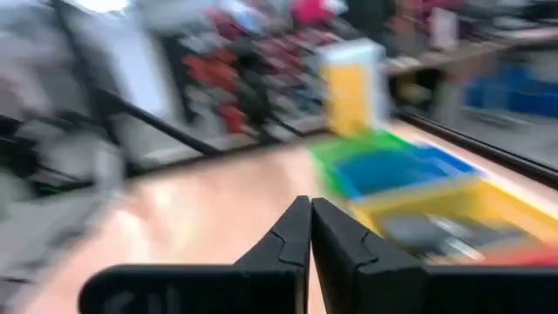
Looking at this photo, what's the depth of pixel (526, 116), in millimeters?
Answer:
2275 millimeters
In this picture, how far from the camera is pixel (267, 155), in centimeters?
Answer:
75.4 centimeters
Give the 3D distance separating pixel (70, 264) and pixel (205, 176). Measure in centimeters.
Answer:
32.1 centimeters
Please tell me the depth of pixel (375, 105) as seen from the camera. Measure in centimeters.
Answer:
57.8 centimeters
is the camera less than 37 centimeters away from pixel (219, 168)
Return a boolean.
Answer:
false
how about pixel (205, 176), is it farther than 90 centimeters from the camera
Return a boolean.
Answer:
false
